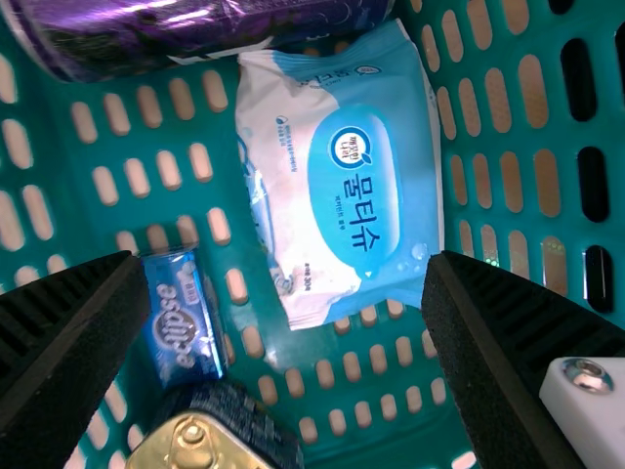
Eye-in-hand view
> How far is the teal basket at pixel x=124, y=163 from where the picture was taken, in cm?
20.7 centimetres or so.
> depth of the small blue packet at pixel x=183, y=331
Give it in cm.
Somewhere near 20.5 centimetres.
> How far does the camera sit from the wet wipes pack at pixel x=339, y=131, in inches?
Roughly 7.1 inches.
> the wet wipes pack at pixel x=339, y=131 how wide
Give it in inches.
Around 3.8 inches, I'd say.
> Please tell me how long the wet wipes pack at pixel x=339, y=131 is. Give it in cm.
close to 13.7 centimetres
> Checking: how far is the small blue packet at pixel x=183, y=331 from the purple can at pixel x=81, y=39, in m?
Around 0.144 metres.
